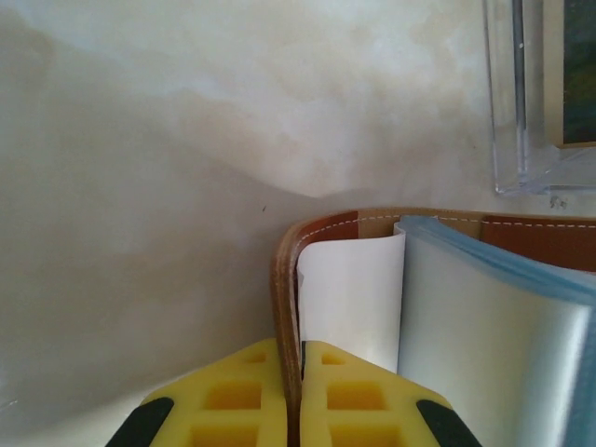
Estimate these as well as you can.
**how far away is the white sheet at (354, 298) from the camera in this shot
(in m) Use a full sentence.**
Measured from the camera, the white sheet at (354, 298) is 0.110 m away.

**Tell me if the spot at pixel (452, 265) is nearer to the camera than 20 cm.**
Yes.

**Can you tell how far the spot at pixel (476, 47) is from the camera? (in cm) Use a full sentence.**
From the lens, the spot at pixel (476, 47) is about 11.9 cm away.

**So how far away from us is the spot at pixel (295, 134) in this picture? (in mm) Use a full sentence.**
The distance from the camera to the spot at pixel (295, 134) is 96 mm.

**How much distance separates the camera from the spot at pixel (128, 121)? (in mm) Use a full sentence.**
The z-distance from the camera to the spot at pixel (128, 121) is 78 mm.

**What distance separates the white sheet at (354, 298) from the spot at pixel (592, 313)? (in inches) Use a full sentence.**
Measured point to point, the white sheet at (354, 298) and the spot at pixel (592, 313) are 2.2 in apart.

